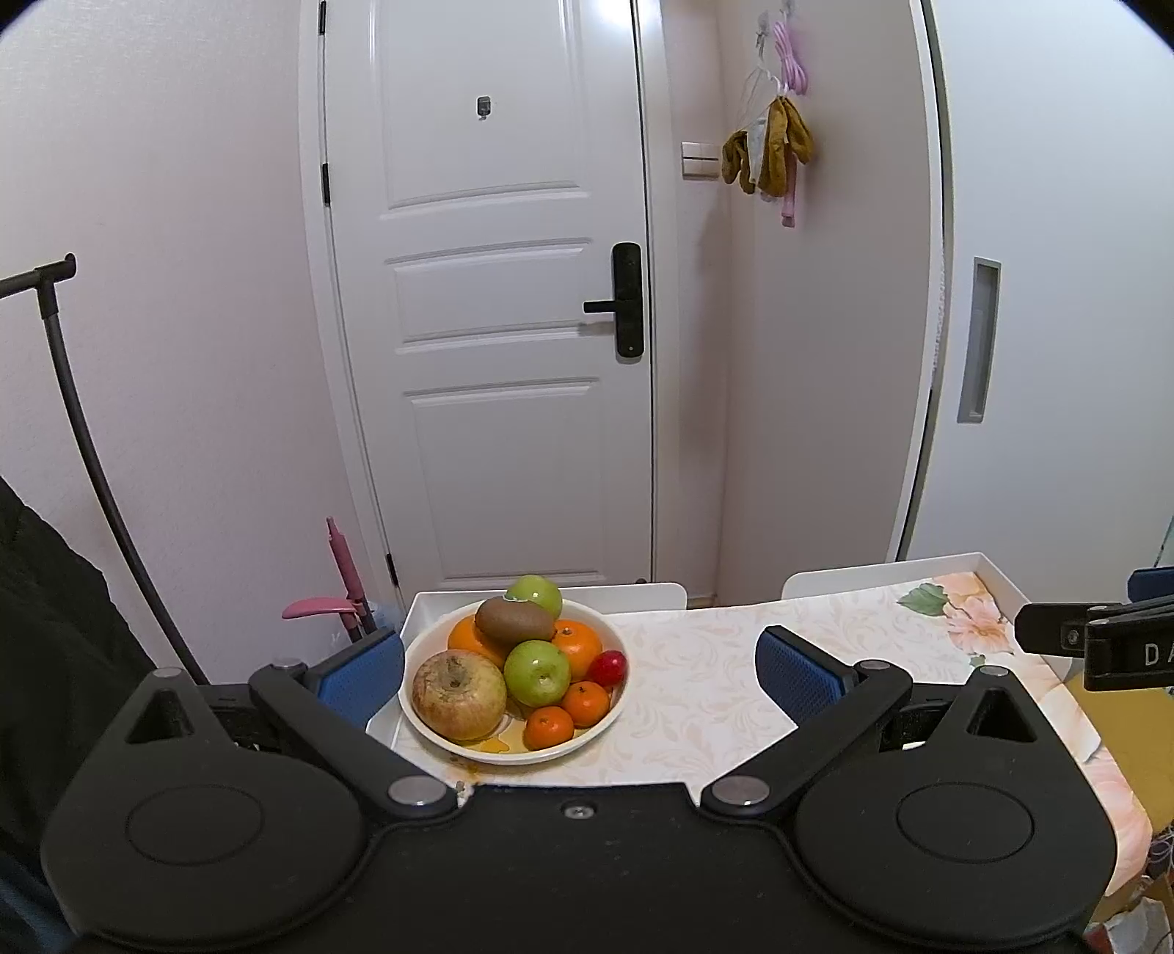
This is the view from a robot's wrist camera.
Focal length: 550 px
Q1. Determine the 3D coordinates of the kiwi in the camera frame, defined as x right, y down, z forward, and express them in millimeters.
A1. (-57, 86, 417)

